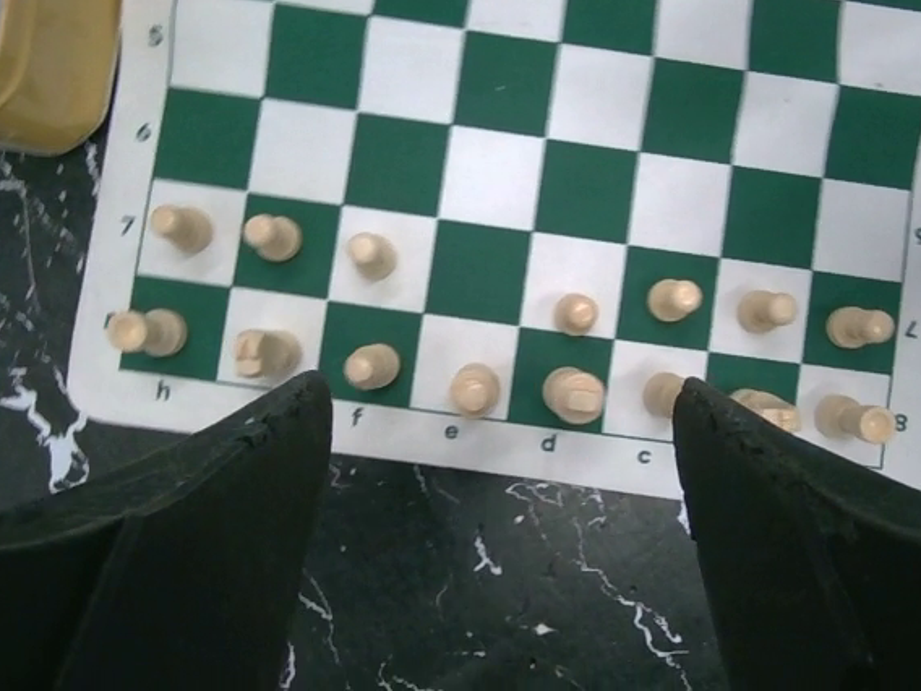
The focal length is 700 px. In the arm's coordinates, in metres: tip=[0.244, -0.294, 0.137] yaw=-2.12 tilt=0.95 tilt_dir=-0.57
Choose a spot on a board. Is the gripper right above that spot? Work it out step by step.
Board: pixel (607, 99)
Going straight down, the gripper lands at: (492, 378)
Gap right in the image: about 0.044 m
Gap up in the image: about 0.109 m
Image right, in the arm's axes = (cos(yaw), sin(yaw)) = (cos(-2.12), sin(-2.12)) = (-0.522, -0.853)
Image up, in the arm's axes = (-sin(yaw), cos(yaw)) = (0.853, -0.522)
Move = gap right * image right + gap up * image up = 0.044 * (-0.522, -0.853) + 0.109 * (0.853, -0.522) = (0.070, -0.094) m
Goal = tip + move = (0.244, -0.294) + (0.070, -0.094) = (0.314, -0.388) m
Distance to move = sqrt(0.070^2 + (-0.094)^2) = 0.117 m
Lined up (within 0.02 m)? 0.117 >= 0.02, so no
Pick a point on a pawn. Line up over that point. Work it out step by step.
Pawn: pixel (148, 333)
Going straight down, the gripper lands at: (492, 378)
Gap right in the image: about -0.117 m
Gap up in the image: about 0.015 m
Image right, in the arm's axes = (cos(yaw), sin(yaw)) = (cos(-2.12), sin(-2.12)) = (-0.522, -0.853)
Image up, in the arm's axes = (-sin(yaw), cos(yaw)) = (0.853, -0.522)
Move = gap right * image right + gap up * image up = -0.117 * (-0.522, -0.853) + 0.015 * (0.853, -0.522) = (0.074, 0.092) m
Goal = tip + move = (0.244, -0.294) + (0.074, 0.092) = (0.318, -0.202) m
Distance to move = sqrt(0.074^2 + 0.092^2) = 0.118 m
Lined up already (within 0.02 m)? 0.118 >= 0.02, so no
